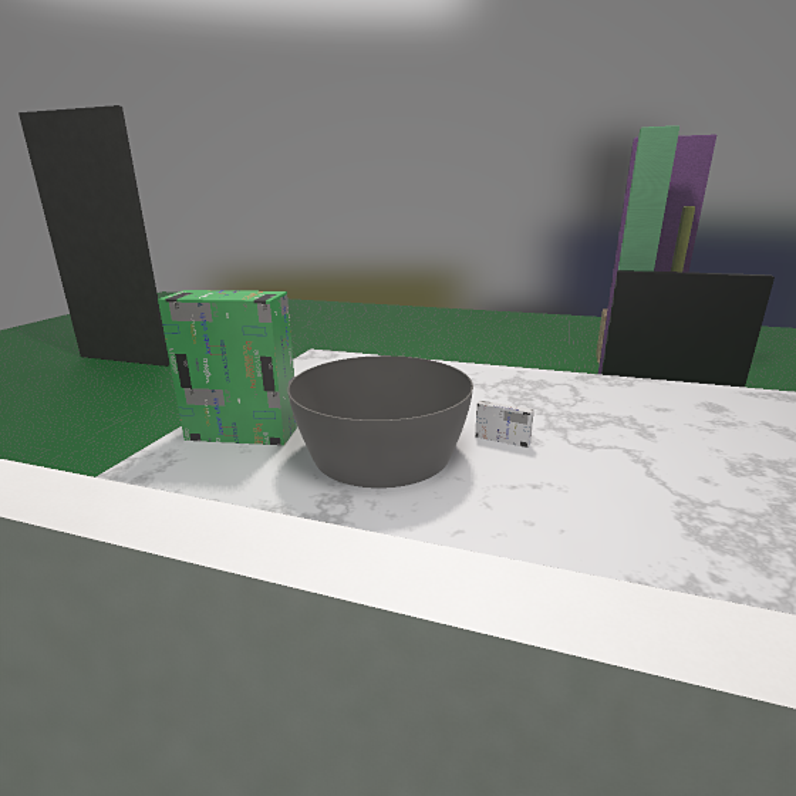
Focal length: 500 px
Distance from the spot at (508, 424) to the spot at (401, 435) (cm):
21.3
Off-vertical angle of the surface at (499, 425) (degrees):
0
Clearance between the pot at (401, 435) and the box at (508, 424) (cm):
2.9
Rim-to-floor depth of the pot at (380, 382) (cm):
9.9
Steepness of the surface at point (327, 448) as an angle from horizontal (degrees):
75
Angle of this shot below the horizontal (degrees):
22
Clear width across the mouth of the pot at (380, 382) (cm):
24.2
